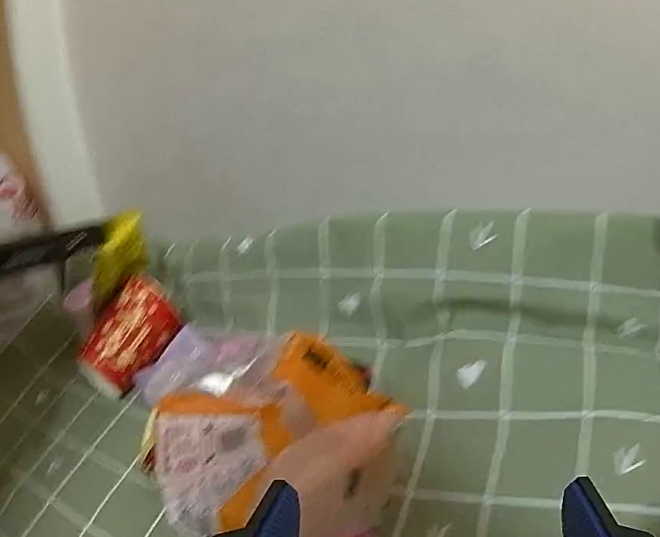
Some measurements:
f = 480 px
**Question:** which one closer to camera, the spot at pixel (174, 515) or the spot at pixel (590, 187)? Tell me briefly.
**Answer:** the spot at pixel (174, 515)

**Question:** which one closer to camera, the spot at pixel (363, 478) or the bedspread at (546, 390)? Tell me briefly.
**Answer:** the spot at pixel (363, 478)

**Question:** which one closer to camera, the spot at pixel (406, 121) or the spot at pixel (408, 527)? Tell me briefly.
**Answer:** the spot at pixel (408, 527)

